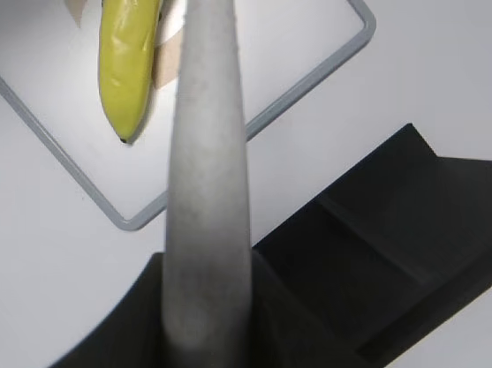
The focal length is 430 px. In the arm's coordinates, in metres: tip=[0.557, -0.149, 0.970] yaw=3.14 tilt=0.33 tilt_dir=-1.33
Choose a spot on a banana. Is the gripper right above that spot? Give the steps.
Banana: pixel (130, 21)
Going straight down, the gripper lands at: (206, 286)
Gap right in the picture ~ -0.054 m
Gap up in the picture ~ 0.112 m
Picture right, in the arm's axes = (cos(yaw), sin(yaw)) = (cos(3.14), sin(3.14)) = (-1.000, 0.002)
Picture up, in the arm's axes = (-sin(yaw), cos(yaw)) = (-0.002, -1.000)
Move = gap right * picture right + gap up * picture up = -0.054 * (-1.000, 0.002) + 0.112 * (-0.002, -1.000) = (0.054, -0.112) m
Goal = tip + move = (0.557, -0.149) + (0.054, -0.112) = (0.611, -0.261) m
Length of the move = sqrt(0.054**2 + (-0.112)**2) = 0.124 m
Lined up (within 0.02 m)? 0.124 >= 0.02, so no
